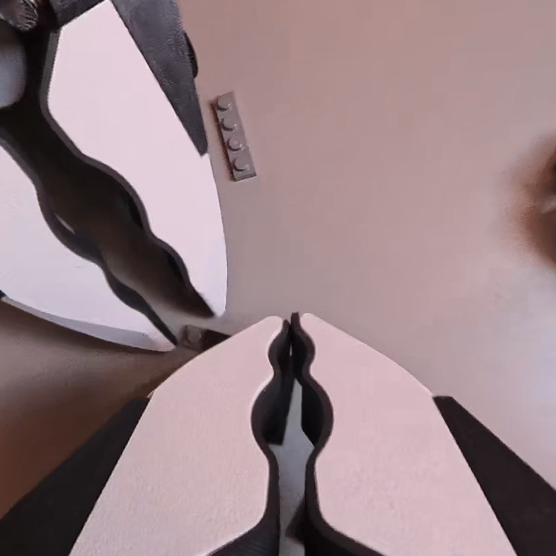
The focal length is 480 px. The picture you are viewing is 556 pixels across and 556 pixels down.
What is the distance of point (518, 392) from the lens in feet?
0.519

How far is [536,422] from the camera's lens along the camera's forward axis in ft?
0.509

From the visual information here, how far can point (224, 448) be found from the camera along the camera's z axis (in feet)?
0.264

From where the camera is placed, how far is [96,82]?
0.124 metres

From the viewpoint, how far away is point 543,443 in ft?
0.503

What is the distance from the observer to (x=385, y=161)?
18.2 centimetres

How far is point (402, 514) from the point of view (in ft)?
0.219

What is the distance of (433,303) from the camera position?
0.169 m

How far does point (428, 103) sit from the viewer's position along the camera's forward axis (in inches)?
7.26

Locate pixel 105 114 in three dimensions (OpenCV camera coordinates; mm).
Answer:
(-42, -38, 127)
